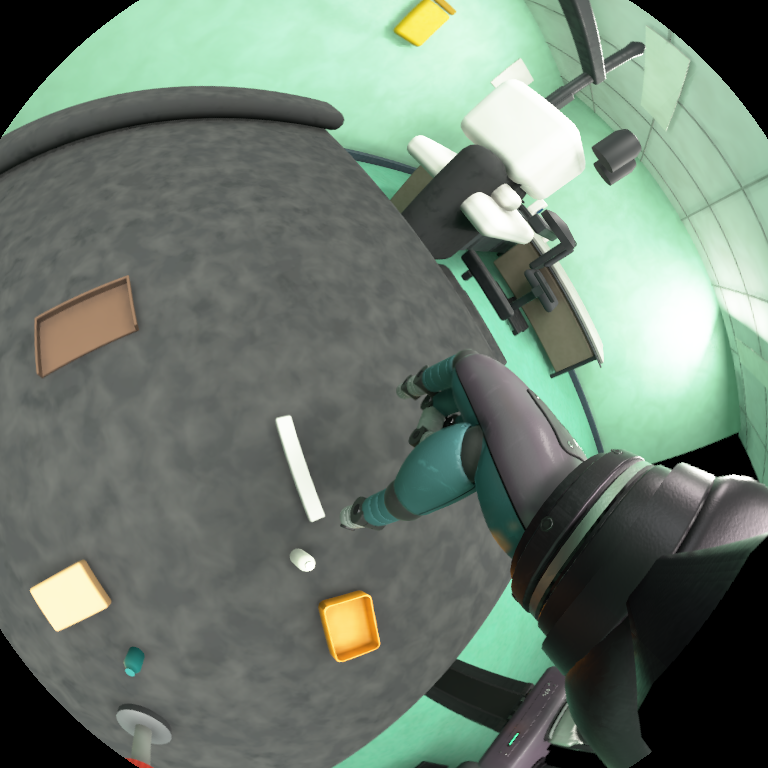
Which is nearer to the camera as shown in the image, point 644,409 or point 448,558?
point 448,558

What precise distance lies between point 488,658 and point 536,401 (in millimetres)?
2501

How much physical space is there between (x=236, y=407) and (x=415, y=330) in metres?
0.371

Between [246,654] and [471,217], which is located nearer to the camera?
[246,654]

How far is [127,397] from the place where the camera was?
0.228m

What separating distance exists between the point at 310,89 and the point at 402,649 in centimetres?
324.7

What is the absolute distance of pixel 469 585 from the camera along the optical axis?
406mm

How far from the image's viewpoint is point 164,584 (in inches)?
7.07

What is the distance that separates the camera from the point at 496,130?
1.860 ft

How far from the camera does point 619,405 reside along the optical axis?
337.0cm

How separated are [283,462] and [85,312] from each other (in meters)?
0.360

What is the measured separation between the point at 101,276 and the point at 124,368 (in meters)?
0.168

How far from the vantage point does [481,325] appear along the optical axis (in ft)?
4.104

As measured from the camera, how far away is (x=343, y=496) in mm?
350

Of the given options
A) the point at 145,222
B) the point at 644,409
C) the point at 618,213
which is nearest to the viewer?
the point at 145,222

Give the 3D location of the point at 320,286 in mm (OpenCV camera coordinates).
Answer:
(-111, -170, 450)

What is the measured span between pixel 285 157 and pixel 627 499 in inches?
34.12

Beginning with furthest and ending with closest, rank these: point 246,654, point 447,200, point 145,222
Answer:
point 447,200
point 145,222
point 246,654

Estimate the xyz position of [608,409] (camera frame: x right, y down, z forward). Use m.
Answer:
(3.789, 0.430, 3.538)

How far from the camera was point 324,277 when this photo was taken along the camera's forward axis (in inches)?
18.19

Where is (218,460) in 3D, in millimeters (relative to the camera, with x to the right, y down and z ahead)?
(-196, 91, 277)

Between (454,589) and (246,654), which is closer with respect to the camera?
(246,654)

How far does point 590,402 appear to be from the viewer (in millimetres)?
3754
